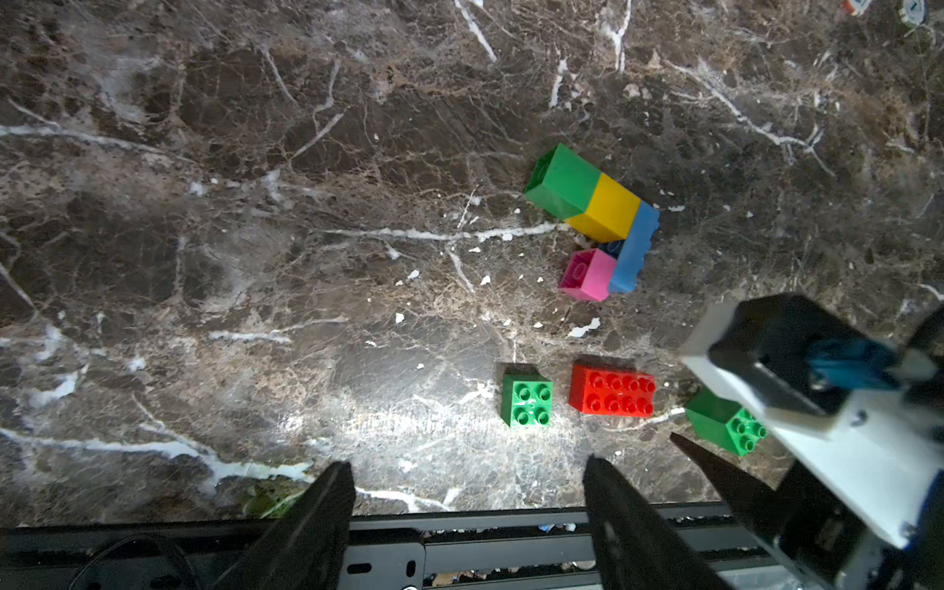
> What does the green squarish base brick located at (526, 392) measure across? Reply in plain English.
About 36 millimetres across.
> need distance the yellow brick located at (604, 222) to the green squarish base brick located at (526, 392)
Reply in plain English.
128 millimetres or so.
